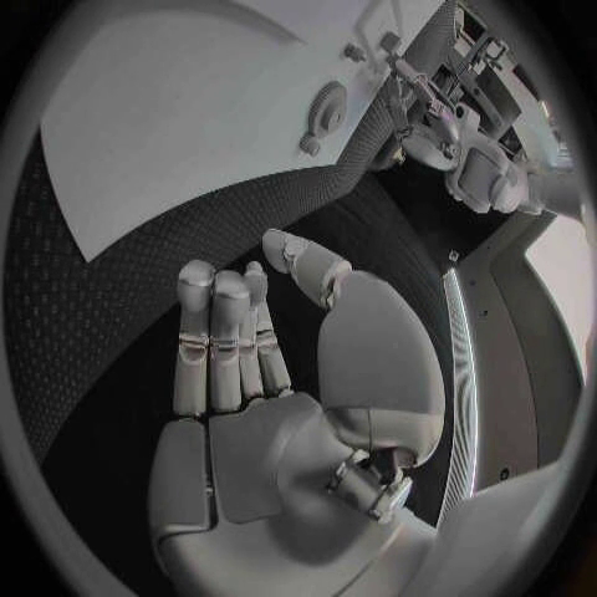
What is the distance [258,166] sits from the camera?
15.2 centimetres

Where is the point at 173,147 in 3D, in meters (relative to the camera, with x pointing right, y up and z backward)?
(-0.074, 0.075, -0.071)

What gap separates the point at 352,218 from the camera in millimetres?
1712

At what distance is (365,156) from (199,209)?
21.20 inches

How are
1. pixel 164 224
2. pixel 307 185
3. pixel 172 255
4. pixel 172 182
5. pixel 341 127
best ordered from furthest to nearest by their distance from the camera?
pixel 307 185 → pixel 341 127 → pixel 172 255 → pixel 164 224 → pixel 172 182

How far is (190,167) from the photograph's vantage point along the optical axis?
93 mm

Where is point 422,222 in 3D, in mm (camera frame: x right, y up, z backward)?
(1776, 836, -1819)

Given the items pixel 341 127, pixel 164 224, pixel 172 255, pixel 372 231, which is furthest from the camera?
pixel 372 231

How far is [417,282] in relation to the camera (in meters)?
1.591

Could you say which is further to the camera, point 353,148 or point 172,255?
point 353,148

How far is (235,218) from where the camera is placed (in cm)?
19.1

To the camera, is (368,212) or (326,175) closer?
(326,175)

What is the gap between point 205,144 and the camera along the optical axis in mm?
89

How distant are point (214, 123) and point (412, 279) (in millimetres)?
2010

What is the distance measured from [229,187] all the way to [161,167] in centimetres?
7.6

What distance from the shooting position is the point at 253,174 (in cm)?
15.7

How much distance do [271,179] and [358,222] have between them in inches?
71.56

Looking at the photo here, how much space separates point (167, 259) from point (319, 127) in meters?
0.200

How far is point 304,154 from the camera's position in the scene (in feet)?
0.655

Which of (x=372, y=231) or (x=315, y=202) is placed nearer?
(x=315, y=202)

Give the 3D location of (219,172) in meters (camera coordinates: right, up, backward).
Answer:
(-0.062, 0.085, -0.119)

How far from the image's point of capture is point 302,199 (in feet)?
1.091

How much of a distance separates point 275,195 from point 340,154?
182 millimetres
